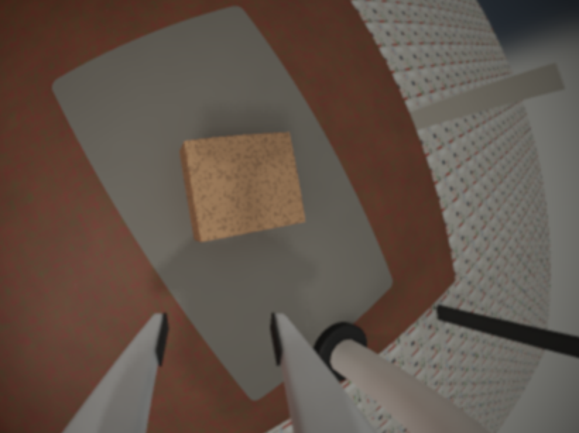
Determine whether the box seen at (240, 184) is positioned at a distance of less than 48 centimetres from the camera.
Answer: yep
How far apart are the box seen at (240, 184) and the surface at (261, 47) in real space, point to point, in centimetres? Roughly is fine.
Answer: 21 centimetres
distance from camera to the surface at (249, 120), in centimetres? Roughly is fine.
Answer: 36 centimetres
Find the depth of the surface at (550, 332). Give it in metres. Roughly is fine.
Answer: 1.11 metres
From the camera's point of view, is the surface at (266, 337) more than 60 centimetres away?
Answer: nope
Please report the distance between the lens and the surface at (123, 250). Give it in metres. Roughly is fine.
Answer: 0.28 metres
